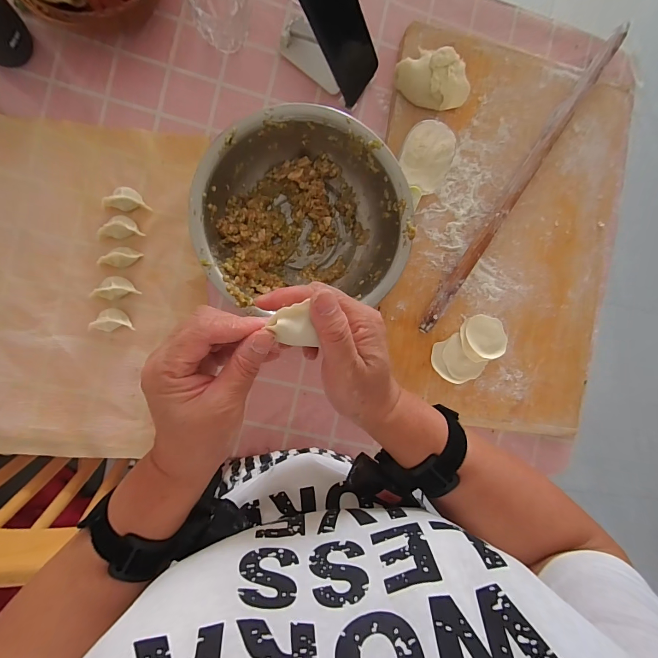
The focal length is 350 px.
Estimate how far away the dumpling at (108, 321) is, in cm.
47.4
